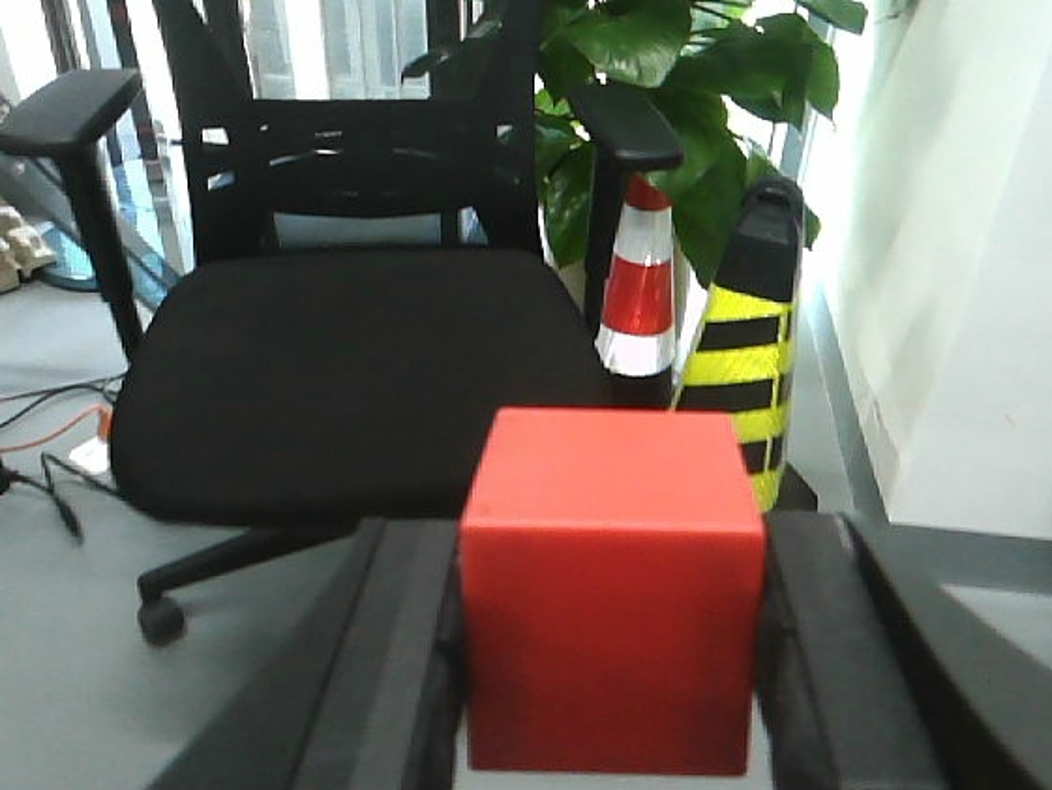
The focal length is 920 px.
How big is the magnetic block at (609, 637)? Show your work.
Actual span ≈ 4.1 cm
Opposite edges: (606, 770), (615, 412)
Apparent span = √((615 - 606)² + (770 - 412)²) = 358 px
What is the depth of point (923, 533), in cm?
137.0
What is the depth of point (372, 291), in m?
1.153
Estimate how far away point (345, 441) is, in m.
0.903
